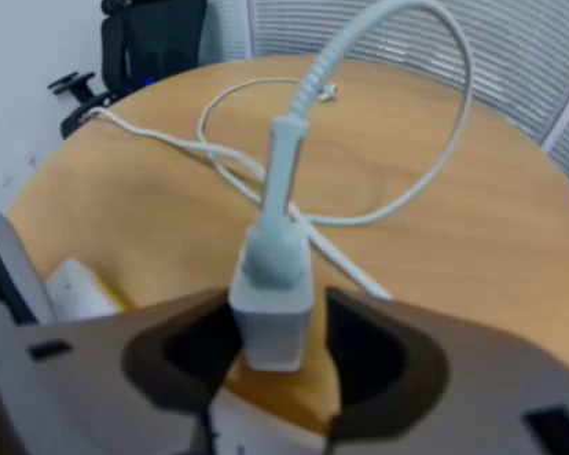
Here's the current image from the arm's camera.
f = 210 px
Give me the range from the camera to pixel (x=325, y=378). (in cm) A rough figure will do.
11 cm
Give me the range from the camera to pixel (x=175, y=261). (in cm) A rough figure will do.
14 cm
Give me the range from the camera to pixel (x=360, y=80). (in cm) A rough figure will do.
36 cm
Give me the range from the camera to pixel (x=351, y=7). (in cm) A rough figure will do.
37 cm
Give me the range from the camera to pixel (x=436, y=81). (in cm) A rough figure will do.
41 cm
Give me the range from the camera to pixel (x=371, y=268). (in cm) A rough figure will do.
14 cm
